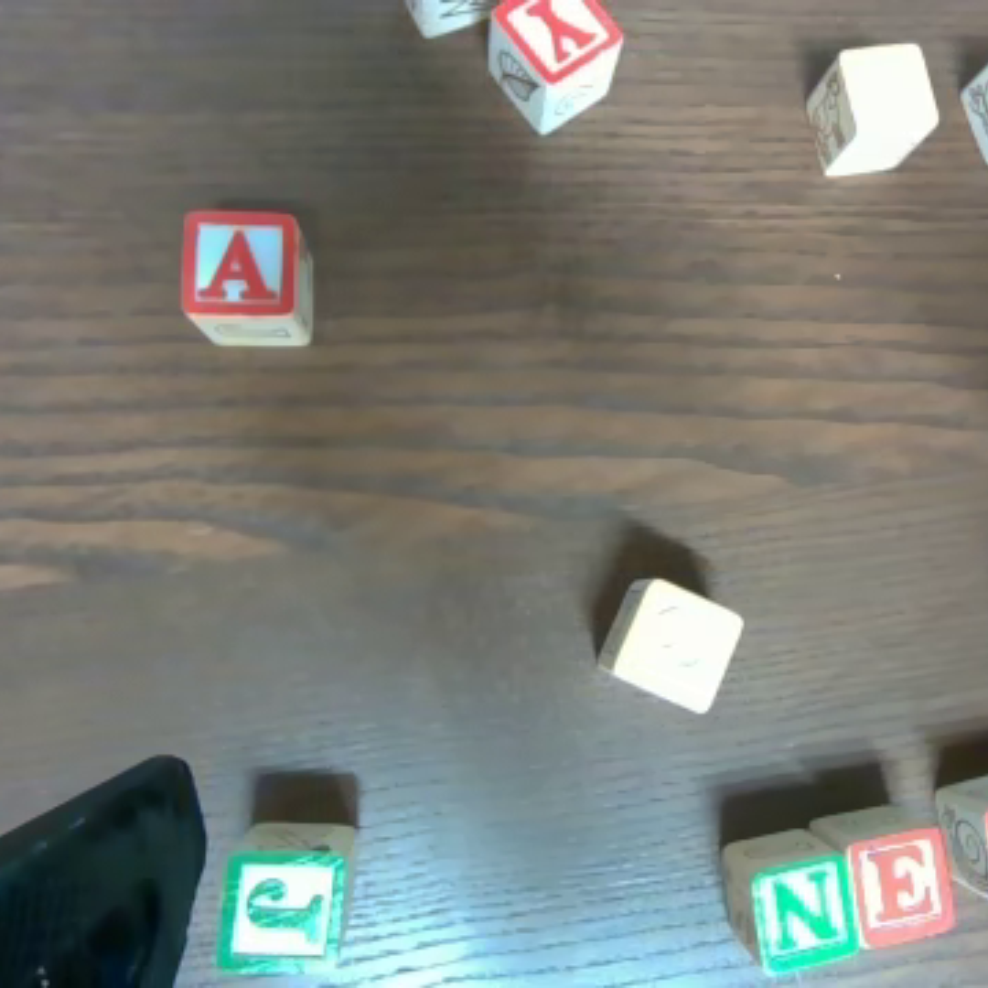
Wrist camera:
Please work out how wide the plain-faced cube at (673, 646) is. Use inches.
The plain-faced cube at (673, 646) measures 1.4 in across.

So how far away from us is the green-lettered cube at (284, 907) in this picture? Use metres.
The range from the camera to the green-lettered cube at (284, 907) is 0.228 m.

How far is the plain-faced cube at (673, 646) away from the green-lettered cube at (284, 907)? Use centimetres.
As the crow flies, the plain-faced cube at (673, 646) to the green-lettered cube at (284, 907) is 12.3 cm.

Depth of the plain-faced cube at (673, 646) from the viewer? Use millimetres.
The camera is separated from the plain-faced cube at (673, 646) by 255 mm.

